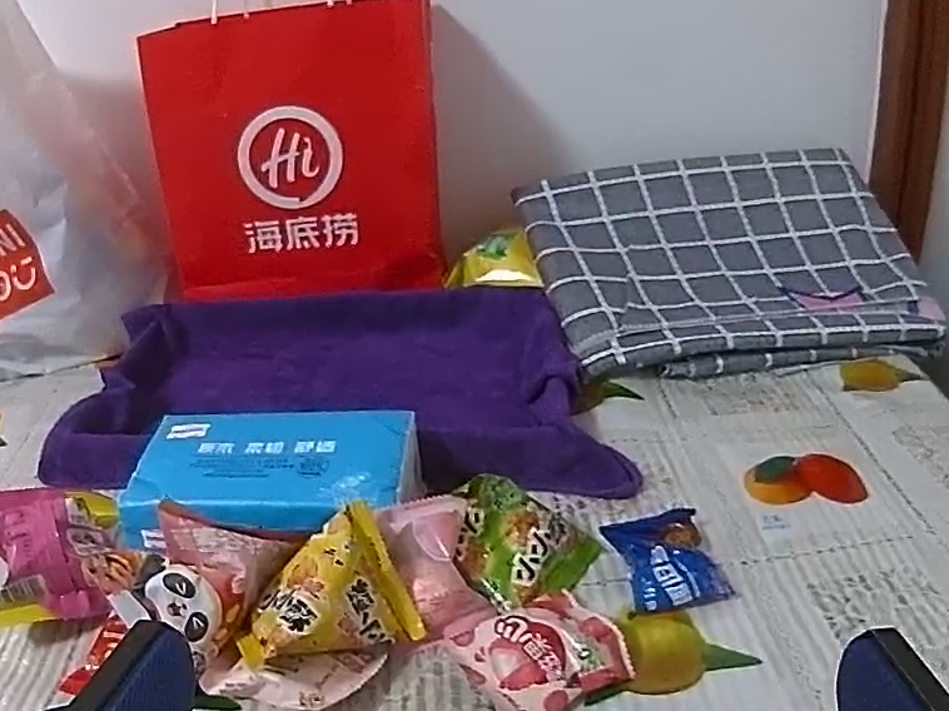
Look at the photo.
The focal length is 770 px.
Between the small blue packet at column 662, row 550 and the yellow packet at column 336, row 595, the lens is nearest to the yellow packet.
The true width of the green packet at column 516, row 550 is 0.067m.
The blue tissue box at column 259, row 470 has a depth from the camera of 0.383m.
